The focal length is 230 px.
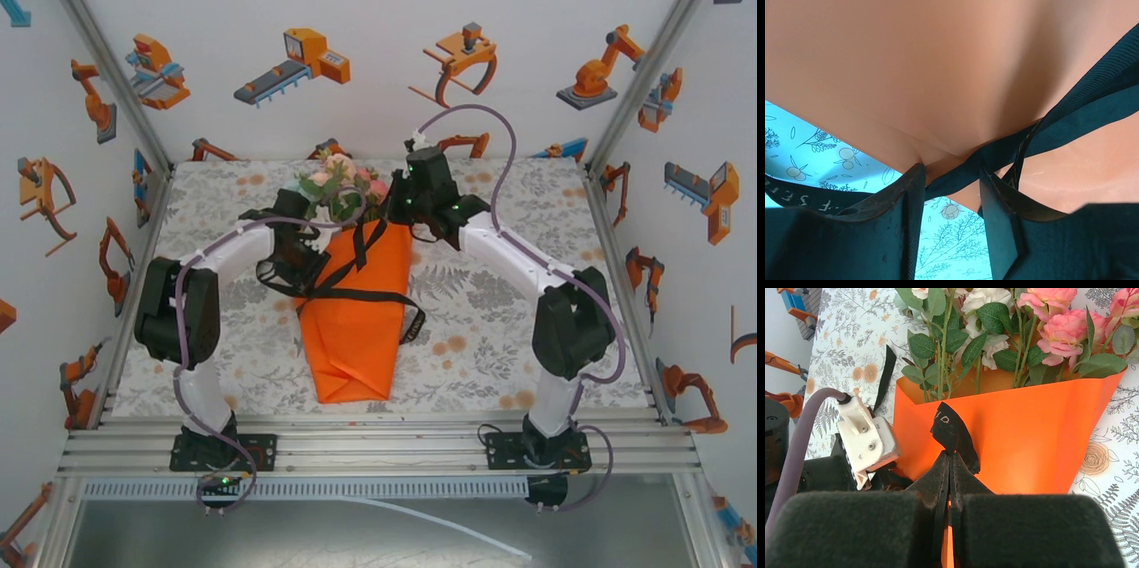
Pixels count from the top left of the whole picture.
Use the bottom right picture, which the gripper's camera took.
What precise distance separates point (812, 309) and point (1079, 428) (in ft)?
2.311

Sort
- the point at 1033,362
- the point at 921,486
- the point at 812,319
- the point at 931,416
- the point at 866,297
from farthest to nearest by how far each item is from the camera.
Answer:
1. the point at 812,319
2. the point at 866,297
3. the point at 931,416
4. the point at 1033,362
5. the point at 921,486

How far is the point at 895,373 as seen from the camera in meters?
0.430

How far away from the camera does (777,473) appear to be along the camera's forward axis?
0.199 meters

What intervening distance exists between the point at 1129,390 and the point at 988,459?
6.95 inches

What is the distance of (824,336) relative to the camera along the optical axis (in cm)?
54.7

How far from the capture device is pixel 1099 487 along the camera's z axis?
26.7 centimetres

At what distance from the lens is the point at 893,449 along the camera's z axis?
206mm

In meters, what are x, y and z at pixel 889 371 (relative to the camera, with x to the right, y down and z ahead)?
(-0.122, -0.107, 0.436)

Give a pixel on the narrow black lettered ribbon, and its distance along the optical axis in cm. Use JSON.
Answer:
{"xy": [950, 432], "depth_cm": 14.1}

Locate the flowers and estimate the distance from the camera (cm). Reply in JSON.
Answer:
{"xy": [1060, 328], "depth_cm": 23.8}

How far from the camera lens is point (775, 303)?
0.541m

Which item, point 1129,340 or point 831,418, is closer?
point 1129,340

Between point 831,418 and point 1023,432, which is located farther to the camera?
point 831,418

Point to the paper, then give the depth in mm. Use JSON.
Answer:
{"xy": [1028, 434], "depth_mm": 236}

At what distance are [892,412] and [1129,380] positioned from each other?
1.174 ft

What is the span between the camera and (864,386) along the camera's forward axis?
18.49 inches

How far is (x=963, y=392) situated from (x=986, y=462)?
112 millimetres

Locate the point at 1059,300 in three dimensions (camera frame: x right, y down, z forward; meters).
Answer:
(0.115, -0.137, 0.247)

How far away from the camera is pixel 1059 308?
250 mm
